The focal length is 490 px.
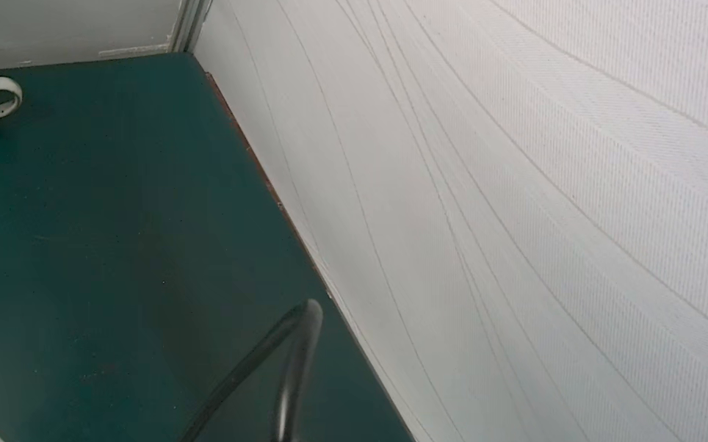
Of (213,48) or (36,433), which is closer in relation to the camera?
(36,433)

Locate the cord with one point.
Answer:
[211, 408]

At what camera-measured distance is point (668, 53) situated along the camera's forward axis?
1.361 ft

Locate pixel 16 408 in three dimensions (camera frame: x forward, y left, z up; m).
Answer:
(0.439, 0.327, -0.169)

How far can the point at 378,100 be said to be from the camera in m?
0.60

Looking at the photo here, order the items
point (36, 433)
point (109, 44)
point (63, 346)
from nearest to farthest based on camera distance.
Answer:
point (36, 433) < point (63, 346) < point (109, 44)

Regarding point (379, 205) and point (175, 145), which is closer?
point (379, 205)

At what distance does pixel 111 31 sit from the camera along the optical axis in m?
0.71

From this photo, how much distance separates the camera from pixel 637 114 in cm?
44.1

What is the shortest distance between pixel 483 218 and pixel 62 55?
2.085 feet

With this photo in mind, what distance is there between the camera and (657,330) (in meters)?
0.47

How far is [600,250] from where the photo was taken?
1.599ft

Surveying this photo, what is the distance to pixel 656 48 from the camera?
1.374 ft

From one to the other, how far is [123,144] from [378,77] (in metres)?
0.36

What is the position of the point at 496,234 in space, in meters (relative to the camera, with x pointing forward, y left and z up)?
(0.548, -0.141, -0.011)

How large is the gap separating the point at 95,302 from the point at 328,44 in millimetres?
412

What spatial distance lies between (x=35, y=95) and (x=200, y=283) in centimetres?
34.1

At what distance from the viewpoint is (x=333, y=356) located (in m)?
0.68
